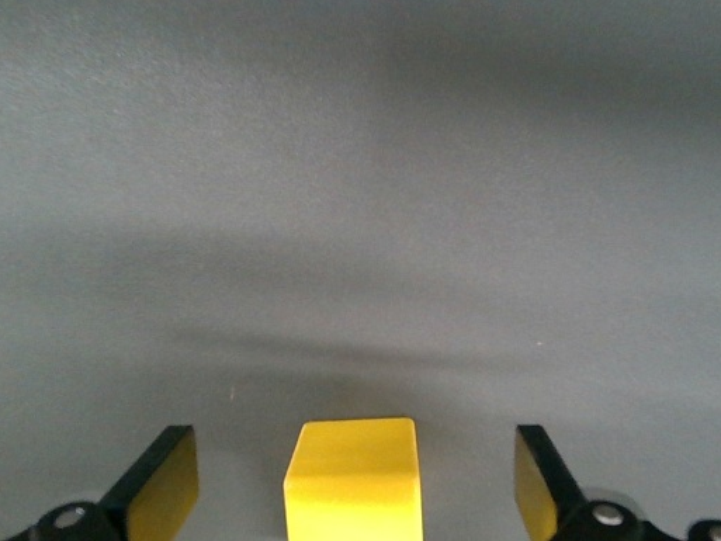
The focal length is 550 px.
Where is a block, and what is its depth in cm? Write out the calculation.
Position in the image: (353, 475)
Endpoints: (286, 507), (421, 501)
Size in pixels = sqrt((421 - 286)^2 + (507 - 501)^2) = 135 px
Actual size: about 4.9 cm
Depth = focal length * actual size / size in pixels = 550 * 4.9 / 135 = 20.0 cm
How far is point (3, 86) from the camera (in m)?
0.23
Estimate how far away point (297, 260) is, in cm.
23.8
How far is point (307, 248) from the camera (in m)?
0.24
